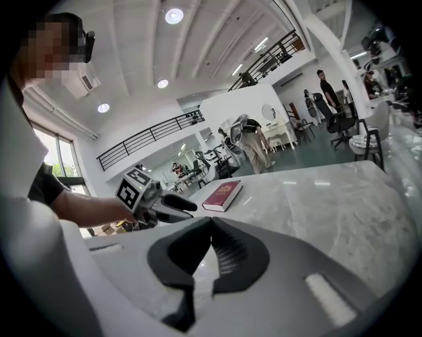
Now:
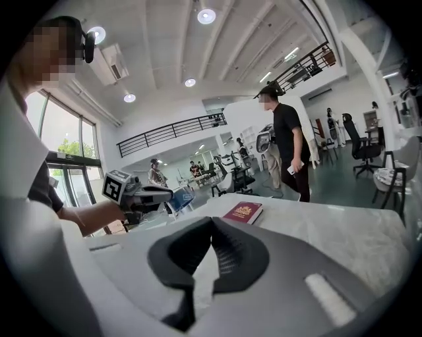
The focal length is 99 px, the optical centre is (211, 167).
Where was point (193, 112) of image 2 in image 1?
[169, 113]
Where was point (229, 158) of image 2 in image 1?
[212, 153]
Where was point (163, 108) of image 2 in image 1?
[138, 113]
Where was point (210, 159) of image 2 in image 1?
[193, 157]
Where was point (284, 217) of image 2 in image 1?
[262, 187]
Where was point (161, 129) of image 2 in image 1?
[140, 135]
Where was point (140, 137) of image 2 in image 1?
[119, 147]
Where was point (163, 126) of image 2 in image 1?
[141, 131]
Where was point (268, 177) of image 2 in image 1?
[250, 165]
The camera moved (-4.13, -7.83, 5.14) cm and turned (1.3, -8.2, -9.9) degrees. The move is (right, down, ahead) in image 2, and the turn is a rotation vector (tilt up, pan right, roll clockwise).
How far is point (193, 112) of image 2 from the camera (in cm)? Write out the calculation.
Match in image 1: (169, 113)
Lens distortion: too large to triangulate
Depth ≈ 532.5 cm
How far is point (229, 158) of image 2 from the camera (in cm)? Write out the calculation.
Match in image 1: (212, 153)
Lens distortion: small
Corrected for the turn = (212, 153) rotated by (-1.3, 8.2, 9.9) degrees = (228, 157)
Shift in x = 228 - 229 = -1 px, too small to triangulate
Depth ≈ 503.1 cm
